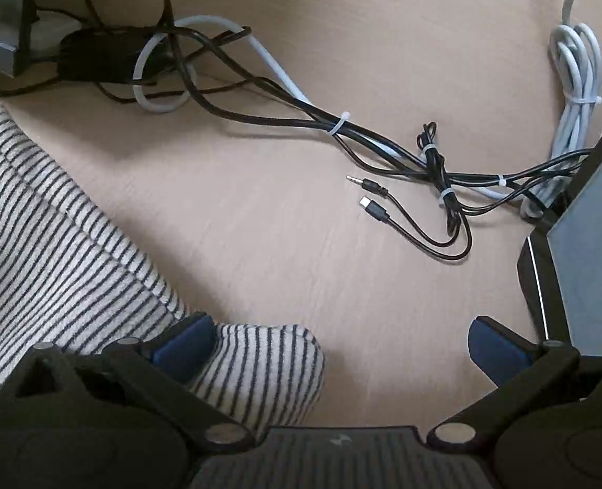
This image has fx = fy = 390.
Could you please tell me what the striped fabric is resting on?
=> The light wood-look surface
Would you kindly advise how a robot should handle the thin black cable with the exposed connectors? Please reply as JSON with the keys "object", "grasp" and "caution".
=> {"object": "thin black cable with exposed connectors", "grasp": "pinch gently on the thicker plastic part behind a connector", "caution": "avoid pulling hard, as the cable is tied in a bundle with others"}
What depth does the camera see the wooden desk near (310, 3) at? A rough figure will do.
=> Seen from the camera, the wooden desk near (310, 3) lies at a depth of 29 centimeters.
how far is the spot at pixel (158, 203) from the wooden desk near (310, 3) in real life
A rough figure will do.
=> The segment joining the wooden desk near (310, 3) and the spot at pixel (158, 203) has a length of 21 centimeters.
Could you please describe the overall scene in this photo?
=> A gripper with dark blue pads on its fingers is seen over a light wood-look surface, with black-and-white striped fabric at the left. Black and pale cables, some bundled with ties, run across the upper part of the view. A dark-edged object with a grey face stands at the right edge.
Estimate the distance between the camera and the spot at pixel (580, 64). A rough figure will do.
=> From where the picture was taken, the spot at pixel (580, 64) is about 22 centimeters away.
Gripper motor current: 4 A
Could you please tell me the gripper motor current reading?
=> 4 A
